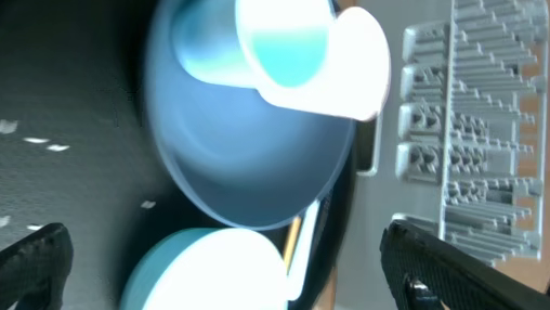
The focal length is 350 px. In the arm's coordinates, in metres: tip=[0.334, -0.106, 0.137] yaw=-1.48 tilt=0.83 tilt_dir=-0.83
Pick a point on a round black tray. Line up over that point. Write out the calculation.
Round black tray: pixel (34, 61)
Going straight down, the gripper lands at: (65, 172)
Gap right in the picture ~ -0.017 m
Gap up in the picture ~ 0.062 m
Picture right, in the arm's axes = (cos(yaw), sin(yaw)) = (cos(-1.48), sin(-1.48)) = (0.091, -0.996)
Picture up, in the arm's axes = (-sin(yaw), cos(yaw)) = (0.996, 0.091)
Move = gap right * picture right + gap up * picture up = -0.017 * (0.091, -0.996) + 0.062 * (0.996, 0.091) = (0.060, 0.023) m
New position = tip + move = (0.334, -0.106) + (0.060, 0.023) = (0.394, -0.083) m
Distance to move = sqrt(0.060**2 + 0.023**2) = 0.064 m
Already lined up (within 0.02 m)? 0.064 >= 0.02, so no
